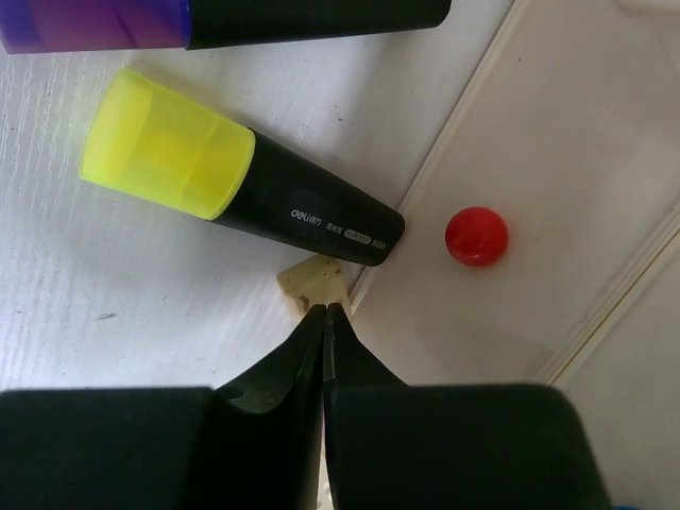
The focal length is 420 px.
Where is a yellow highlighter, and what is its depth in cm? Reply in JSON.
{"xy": [159, 148], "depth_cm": 9.4}
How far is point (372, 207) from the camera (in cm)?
14.4
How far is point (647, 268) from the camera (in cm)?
10.2
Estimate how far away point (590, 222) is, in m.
0.113
